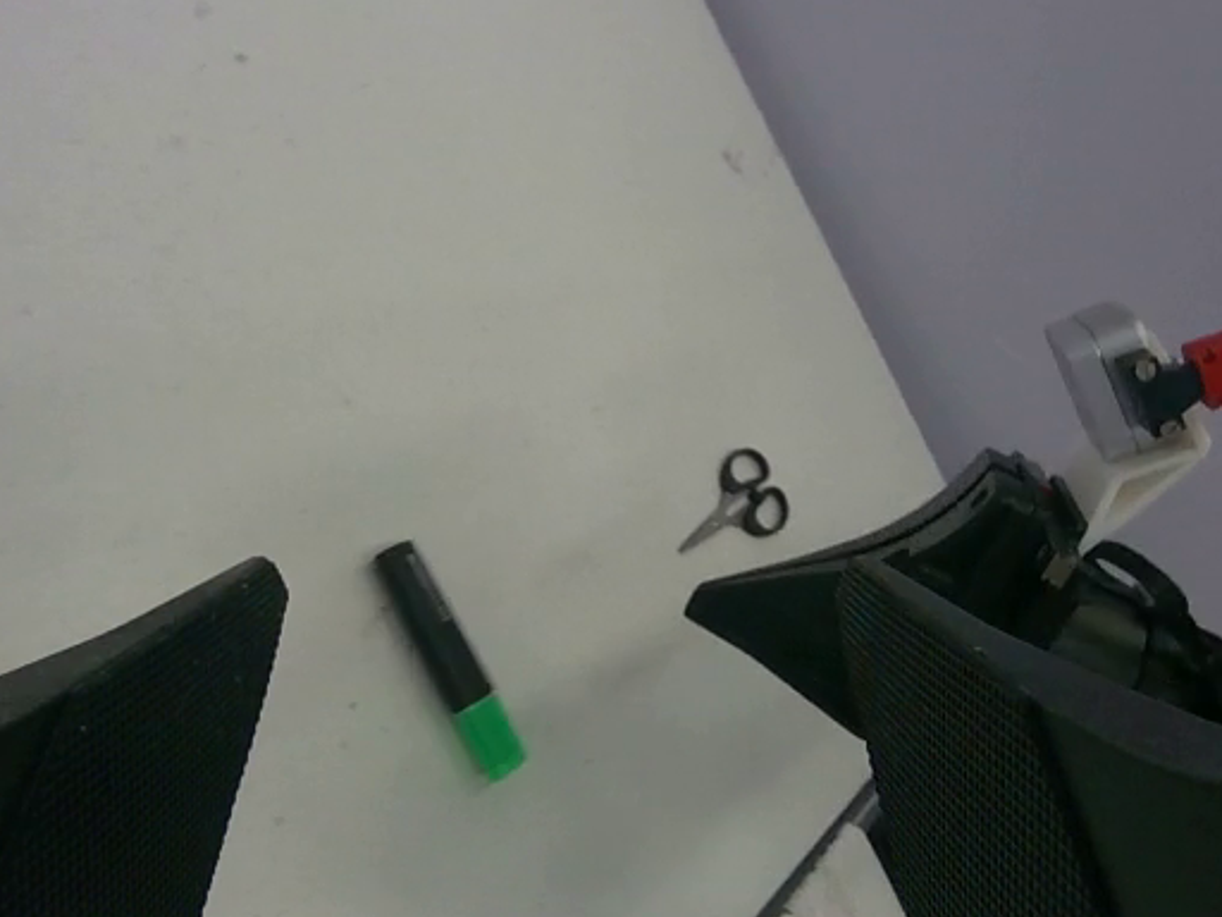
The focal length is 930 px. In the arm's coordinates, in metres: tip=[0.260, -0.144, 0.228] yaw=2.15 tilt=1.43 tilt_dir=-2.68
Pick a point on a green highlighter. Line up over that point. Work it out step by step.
Green highlighter: at (459, 679)
Where the gripper would land: (103, 815)
Error right in the picture ≈ 0.120 m
Error up in the picture ≈ 0.066 m
Picture right, in the arm's axes = (cos(yaw), sin(yaw)) = (cos(2.15), sin(2.15)) = (-0.547, 0.837)
Picture up, in the arm's axes = (-sin(yaw), cos(yaw)) = (-0.837, -0.547)
Move = error right · picture right + error up · picture up = 0.120 · (-0.547, 0.837) + 0.066 · (-0.837, -0.547) = (-0.121, 0.064) m
Target = tip + move = (0.260, -0.144) + (-0.121, 0.064) = (0.139, -0.080) m
Distance to move = √((-0.121)² + 0.064²) = 0.137 m
Lined up to begin with (within 0.02 m)? 0.137 ≥ 0.02, so no
